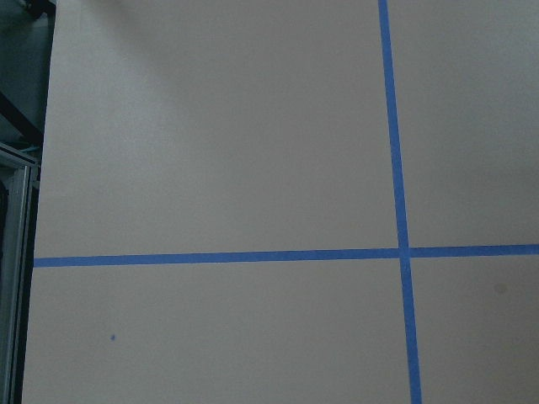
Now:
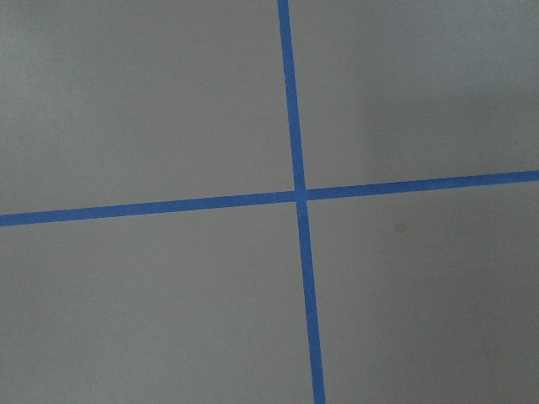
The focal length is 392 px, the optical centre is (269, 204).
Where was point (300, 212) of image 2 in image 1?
[403, 268]
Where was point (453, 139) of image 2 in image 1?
out of view
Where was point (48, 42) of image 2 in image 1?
[194, 116]
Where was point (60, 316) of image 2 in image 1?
[189, 345]
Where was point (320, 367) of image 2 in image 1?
out of view
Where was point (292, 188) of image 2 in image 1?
[396, 246]
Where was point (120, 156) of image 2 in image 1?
[247, 210]
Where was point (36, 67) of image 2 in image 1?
[183, 135]
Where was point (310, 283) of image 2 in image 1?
[412, 334]
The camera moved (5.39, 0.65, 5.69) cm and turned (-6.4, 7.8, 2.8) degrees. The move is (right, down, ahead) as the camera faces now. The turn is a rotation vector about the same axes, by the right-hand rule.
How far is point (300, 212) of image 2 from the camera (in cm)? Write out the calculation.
Match in image 1: (403, 268)
Lens distortion: small
With the camera's turn undone = (403, 268) rotated by (6.4, -7.8, -2.8) degrees = (346, 217)
Disparity in x = 346 - 300 = 46 px
Pixels from centre = 346 - 269 = 77 px
Depth = (focal length · move right - pixels from centre · move ahead) / disparity = (392 · 5.39 - 77 · 5.69) / 46 = (2112.88 - 438.13) / 46 = 1674.75 / 46 = 36.4 cm
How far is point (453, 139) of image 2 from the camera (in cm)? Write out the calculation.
Match in image 1: out of view, so can't triangulate
Depth by eye ≈ 36.5 cm
